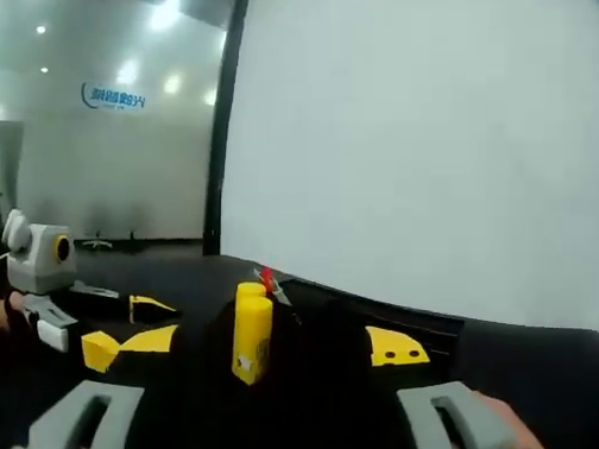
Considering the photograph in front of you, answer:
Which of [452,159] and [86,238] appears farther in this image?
[86,238]

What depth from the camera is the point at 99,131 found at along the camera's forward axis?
1.858 feet

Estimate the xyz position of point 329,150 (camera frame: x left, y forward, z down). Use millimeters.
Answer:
(-80, 627, -190)

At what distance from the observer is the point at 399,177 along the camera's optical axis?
51.6 cm

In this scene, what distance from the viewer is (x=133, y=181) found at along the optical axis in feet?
2.261

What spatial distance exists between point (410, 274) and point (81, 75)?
1.101 meters

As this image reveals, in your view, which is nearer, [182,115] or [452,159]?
[452,159]

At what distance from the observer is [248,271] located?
2.329 ft

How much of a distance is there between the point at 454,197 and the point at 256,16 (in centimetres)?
106.7

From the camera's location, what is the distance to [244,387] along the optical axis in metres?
0.212

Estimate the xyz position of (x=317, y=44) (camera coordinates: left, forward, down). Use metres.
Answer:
(-0.070, 0.629, -0.550)

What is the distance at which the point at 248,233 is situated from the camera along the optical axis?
828mm

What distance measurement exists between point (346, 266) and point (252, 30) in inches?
39.69

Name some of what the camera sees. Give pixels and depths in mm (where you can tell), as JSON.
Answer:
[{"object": "red pen", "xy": [269, 282], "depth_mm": 253}, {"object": "yellow glue stick", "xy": [252, 335], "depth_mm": 205}, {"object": "glass partition", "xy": [52, 109]}]

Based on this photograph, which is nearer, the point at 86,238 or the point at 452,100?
the point at 452,100

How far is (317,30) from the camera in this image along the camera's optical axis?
2.056 ft

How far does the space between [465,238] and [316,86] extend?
55.2cm

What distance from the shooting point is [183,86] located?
0.764 meters
